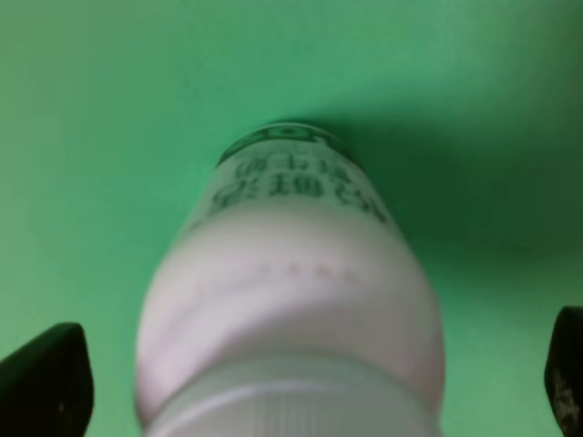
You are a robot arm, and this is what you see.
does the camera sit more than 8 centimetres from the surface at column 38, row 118 yes
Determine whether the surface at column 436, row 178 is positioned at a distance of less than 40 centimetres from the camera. yes
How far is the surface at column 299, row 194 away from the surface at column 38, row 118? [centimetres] Looks like 12.9 centimetres.
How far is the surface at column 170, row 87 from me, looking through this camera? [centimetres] 19.5 centimetres, roughly.
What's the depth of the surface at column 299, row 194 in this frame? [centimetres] I'd estimate 11.1 centimetres.
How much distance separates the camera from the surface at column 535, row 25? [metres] 0.191 metres from the camera.
